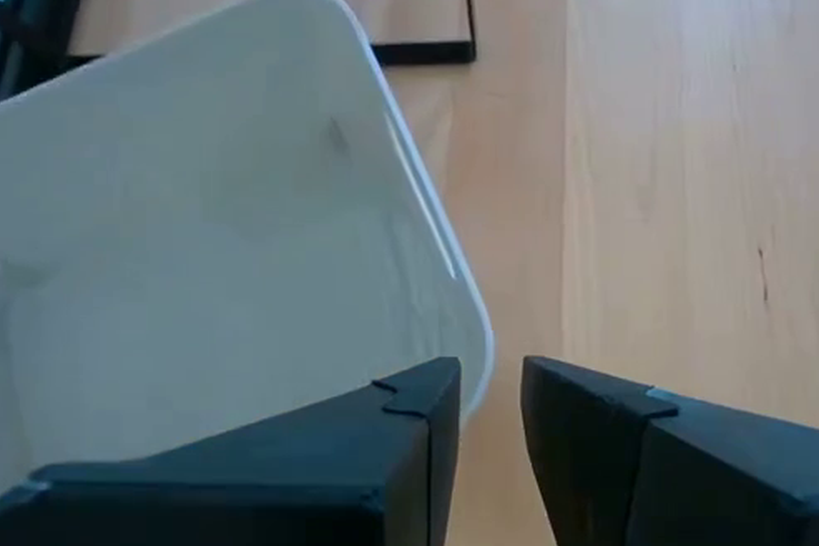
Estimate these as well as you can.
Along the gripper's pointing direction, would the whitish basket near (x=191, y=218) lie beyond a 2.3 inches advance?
Yes.
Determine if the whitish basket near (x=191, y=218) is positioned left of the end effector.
Yes.
